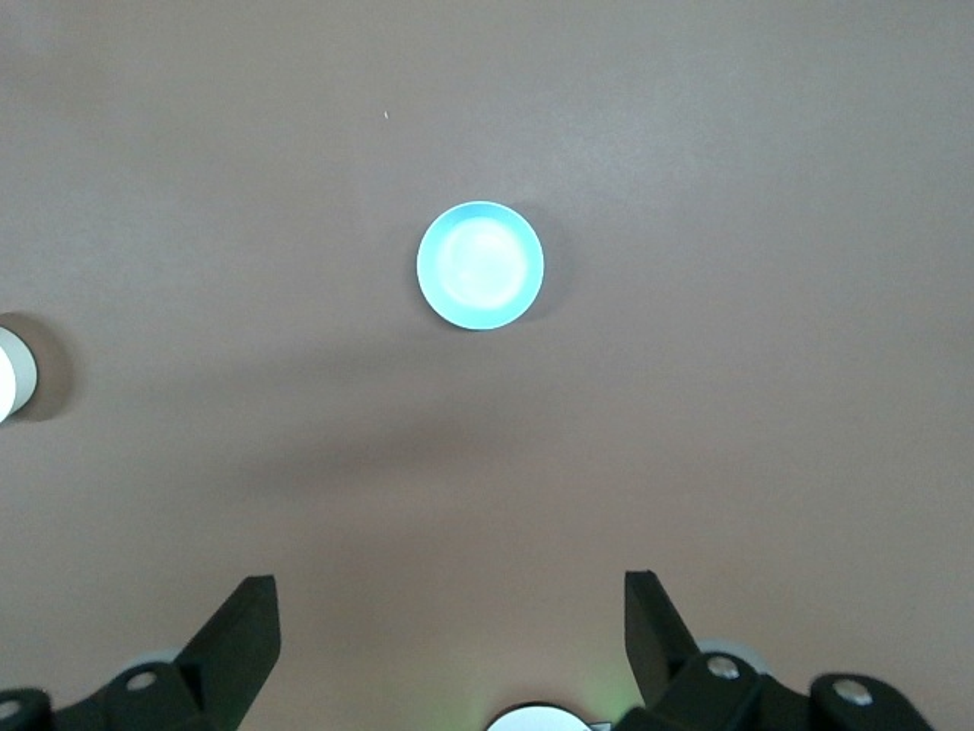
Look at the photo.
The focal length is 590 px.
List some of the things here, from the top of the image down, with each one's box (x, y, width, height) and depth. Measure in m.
1. light blue bowl: [417, 201, 126, 129]; 0.586 m
2. white round object: [0, 327, 37, 96]; 0.595 m

